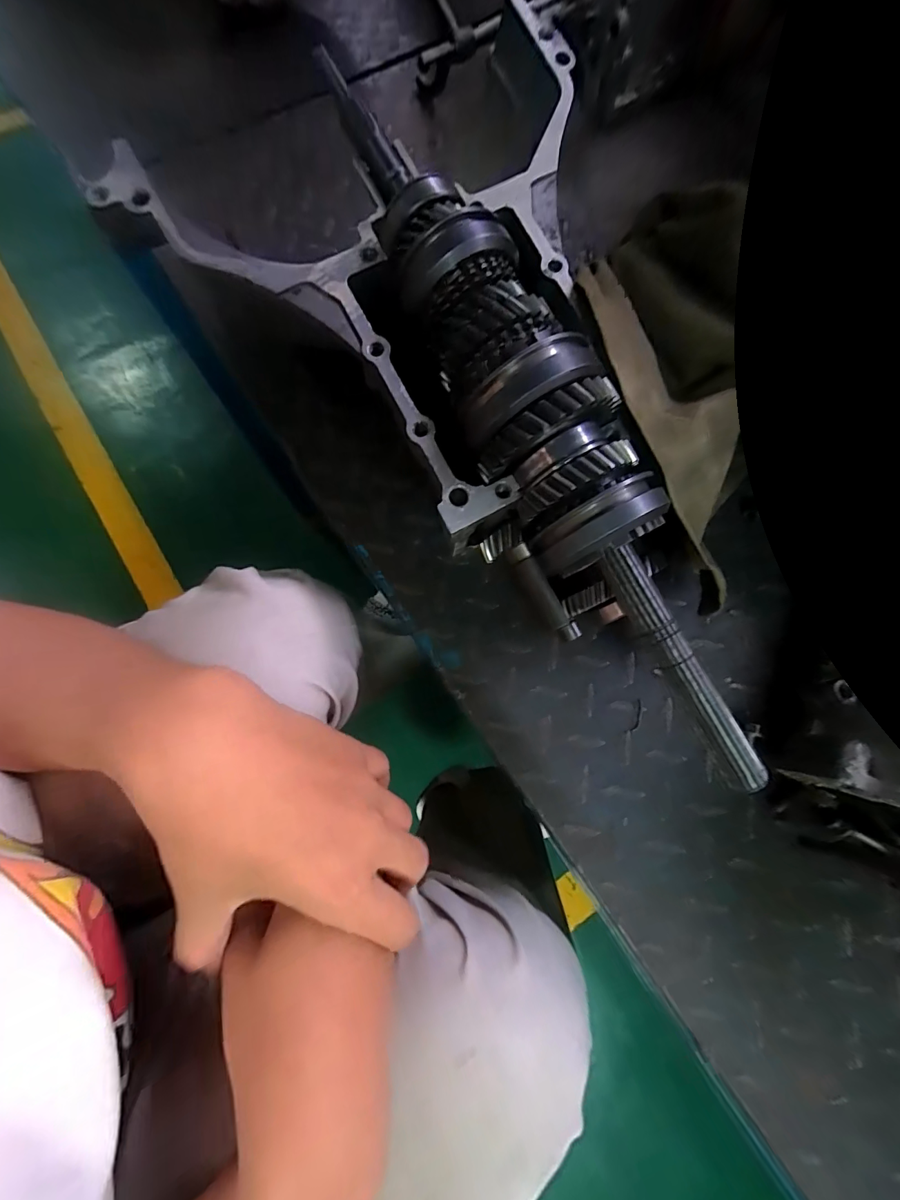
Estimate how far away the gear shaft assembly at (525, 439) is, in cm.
23.7
